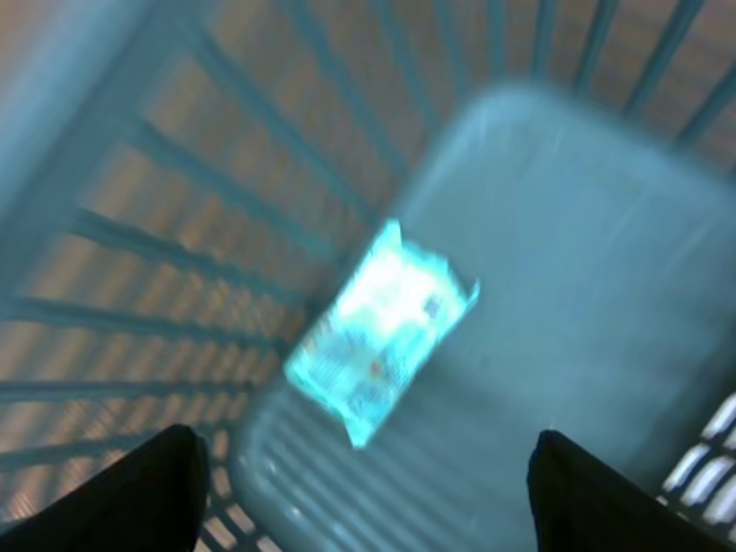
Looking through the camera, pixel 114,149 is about 6.7 inches away.
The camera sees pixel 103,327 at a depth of 8.2 inches.
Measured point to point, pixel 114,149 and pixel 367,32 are 5.0 inches apart.
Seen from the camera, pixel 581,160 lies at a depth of 13.0 inches.
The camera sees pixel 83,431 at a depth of 9.2 inches.
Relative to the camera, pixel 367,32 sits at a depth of 9.1 inches.
